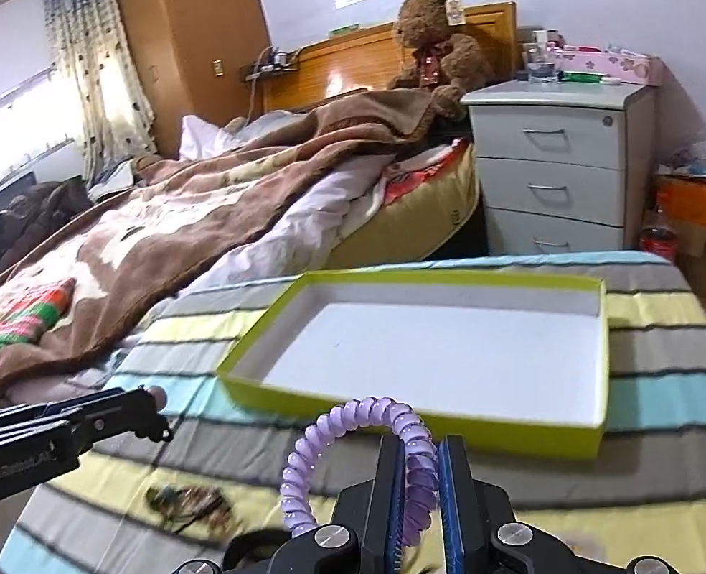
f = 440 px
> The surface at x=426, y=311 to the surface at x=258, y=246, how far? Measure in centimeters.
about 45.9 cm
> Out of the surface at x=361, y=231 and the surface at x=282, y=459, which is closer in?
the surface at x=282, y=459
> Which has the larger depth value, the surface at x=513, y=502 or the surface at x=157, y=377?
the surface at x=157, y=377
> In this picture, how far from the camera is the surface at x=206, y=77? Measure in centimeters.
about 202.7 cm
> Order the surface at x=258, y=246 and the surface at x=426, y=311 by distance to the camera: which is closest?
the surface at x=426, y=311
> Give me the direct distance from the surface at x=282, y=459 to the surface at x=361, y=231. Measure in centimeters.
about 69.7 cm
